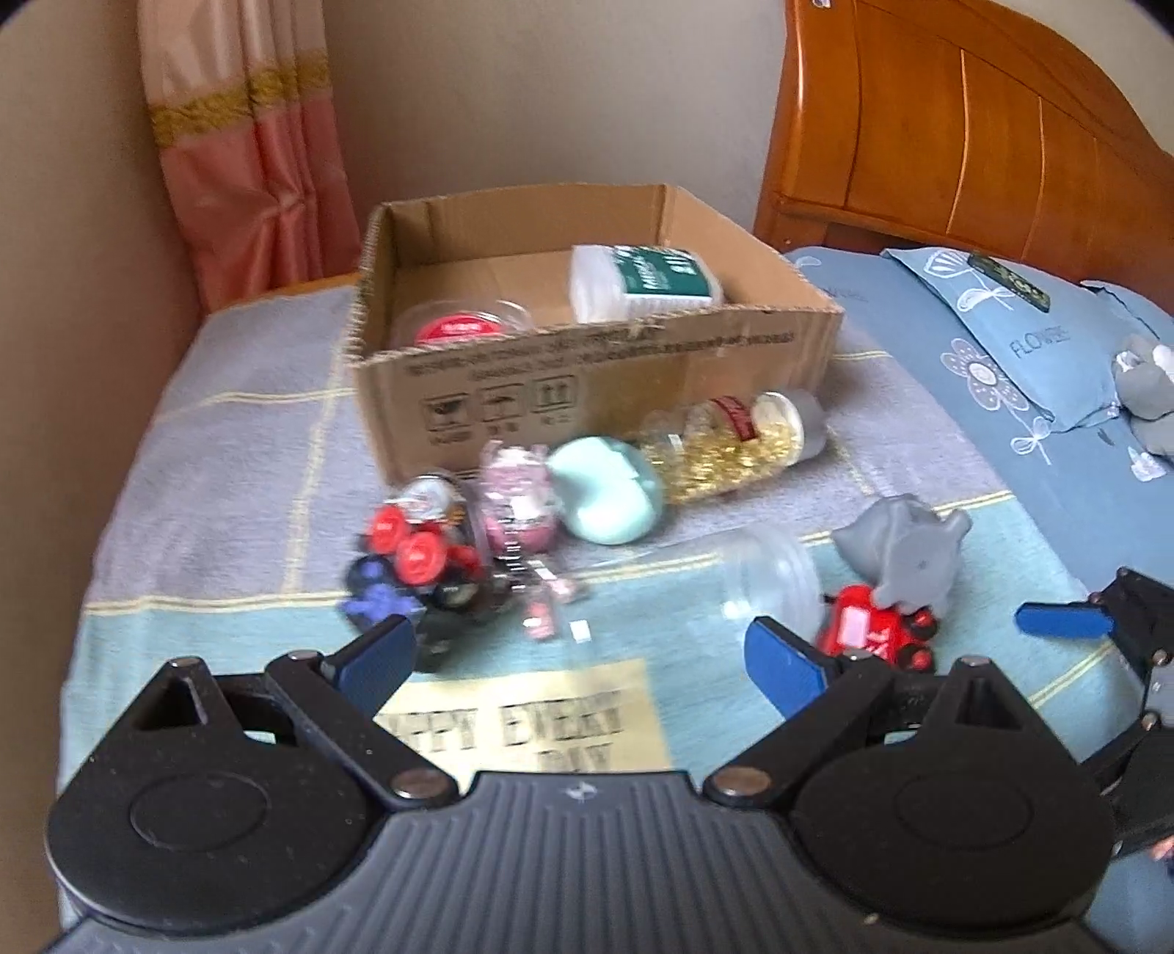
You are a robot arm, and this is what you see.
If you stood where the camera is, facing the same way, which way, left or right, would you turn your head to look straight at the red toy car?
Right

If the aim is to nudge the grey elephant so it ends up further from the pink toy, should the gripper contact the grey elephant on its right or left side from the camera's perspective?
Left

A vertical line starts at the photo's centre and slides sideways. To reach a side edge without ever crossing the grey elephant, which way should it slide, right or left?
Left

To protect a centred gripper from the red toy car, on which side should a bumper pad go, right or left?
Right

